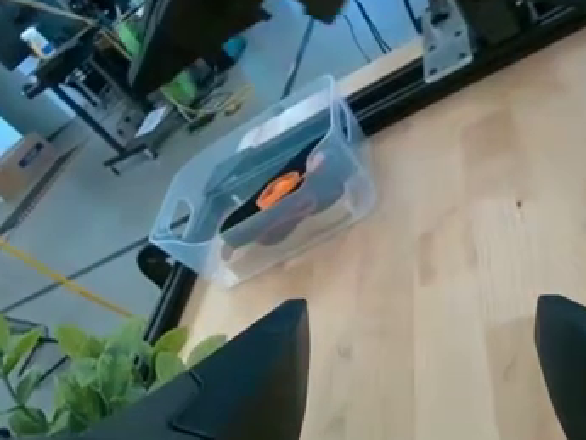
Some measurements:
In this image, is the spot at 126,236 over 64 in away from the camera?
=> Yes.
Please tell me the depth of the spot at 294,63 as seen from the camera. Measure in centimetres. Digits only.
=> 380.7
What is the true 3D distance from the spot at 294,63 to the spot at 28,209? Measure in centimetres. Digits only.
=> 313.4
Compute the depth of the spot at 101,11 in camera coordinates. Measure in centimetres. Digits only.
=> 424.6
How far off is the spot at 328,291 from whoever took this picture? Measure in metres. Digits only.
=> 0.420
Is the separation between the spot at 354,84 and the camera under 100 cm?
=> Yes.
